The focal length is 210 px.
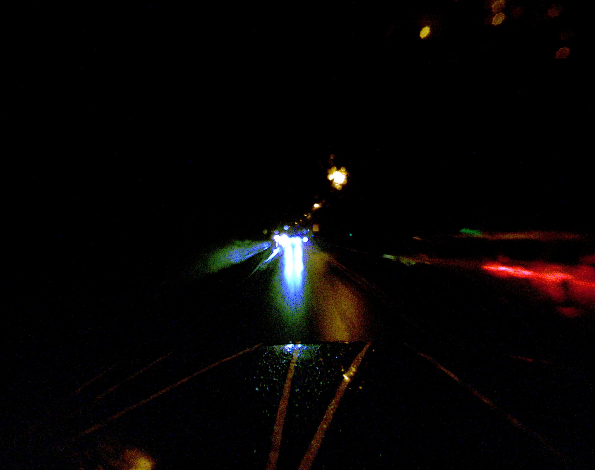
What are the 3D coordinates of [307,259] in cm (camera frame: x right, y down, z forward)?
(63, 150, 1401)

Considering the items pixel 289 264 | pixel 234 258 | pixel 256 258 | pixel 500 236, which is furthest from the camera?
pixel 256 258

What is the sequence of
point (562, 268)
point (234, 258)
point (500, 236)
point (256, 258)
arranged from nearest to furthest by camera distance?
point (562, 268), point (500, 236), point (234, 258), point (256, 258)

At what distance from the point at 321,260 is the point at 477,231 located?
25.7ft

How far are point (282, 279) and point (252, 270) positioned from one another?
6.42ft

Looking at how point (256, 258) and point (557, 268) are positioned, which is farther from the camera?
point (256, 258)

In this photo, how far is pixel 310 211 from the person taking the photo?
1106 inches

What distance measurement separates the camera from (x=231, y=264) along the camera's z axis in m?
9.56

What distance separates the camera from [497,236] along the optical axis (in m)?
7.54

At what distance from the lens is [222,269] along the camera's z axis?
27.5 ft

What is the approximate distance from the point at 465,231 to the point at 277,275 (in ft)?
27.2

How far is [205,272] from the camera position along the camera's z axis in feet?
23.0

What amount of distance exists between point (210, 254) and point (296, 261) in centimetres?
639

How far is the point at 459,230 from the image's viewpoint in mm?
9335

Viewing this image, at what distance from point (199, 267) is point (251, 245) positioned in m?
8.10

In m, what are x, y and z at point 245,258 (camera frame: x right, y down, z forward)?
(-3.11, 1.21, 12.13)

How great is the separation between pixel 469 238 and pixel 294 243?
996 inches

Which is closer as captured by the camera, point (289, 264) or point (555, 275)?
point (555, 275)

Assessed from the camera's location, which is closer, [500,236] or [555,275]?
[555,275]

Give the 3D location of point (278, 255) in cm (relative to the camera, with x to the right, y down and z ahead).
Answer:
(-163, 151, 1703)

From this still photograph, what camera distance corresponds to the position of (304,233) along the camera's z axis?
5850 centimetres

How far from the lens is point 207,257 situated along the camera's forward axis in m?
7.26

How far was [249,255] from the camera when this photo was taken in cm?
1341
